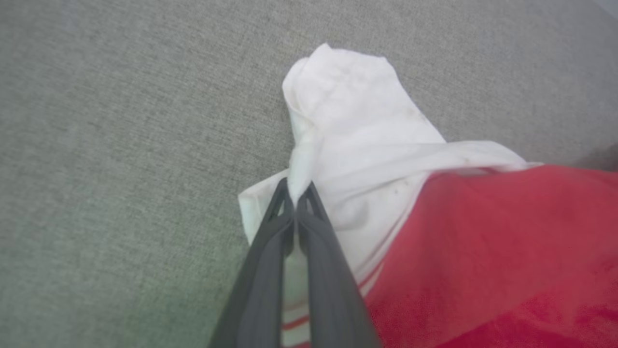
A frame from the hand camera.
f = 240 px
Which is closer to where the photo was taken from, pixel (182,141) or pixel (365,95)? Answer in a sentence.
For pixel (182,141) versus pixel (365,95), closer to the camera is pixel (182,141).
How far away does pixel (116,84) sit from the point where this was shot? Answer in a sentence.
By my estimate, pixel (116,84) is 10.5 cm from the camera.
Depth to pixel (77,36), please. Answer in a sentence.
The depth at pixel (77,36) is 10.6 cm.
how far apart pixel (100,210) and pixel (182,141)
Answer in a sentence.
As the crow flies, pixel (100,210) to pixel (182,141) is 4.3 cm.
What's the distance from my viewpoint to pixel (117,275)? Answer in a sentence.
Along the camera's viewing axis, pixel (117,275) is 9.3 cm out.
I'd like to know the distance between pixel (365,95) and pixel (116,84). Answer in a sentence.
Measured in 3D, the distance from pixel (365,95) to pixel (116,84) is 12.0 cm.
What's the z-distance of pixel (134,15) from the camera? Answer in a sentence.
Pixel (134,15) has a depth from the camera of 11.4 cm.
